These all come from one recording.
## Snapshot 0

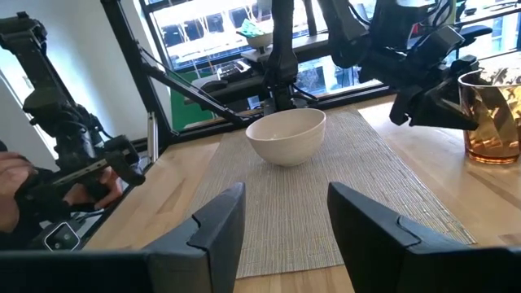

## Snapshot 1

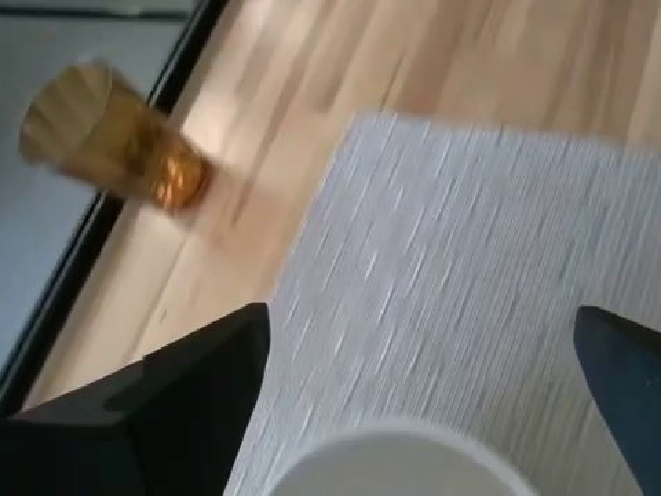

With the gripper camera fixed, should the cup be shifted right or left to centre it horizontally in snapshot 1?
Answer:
right
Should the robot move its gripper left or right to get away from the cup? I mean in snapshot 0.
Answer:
left
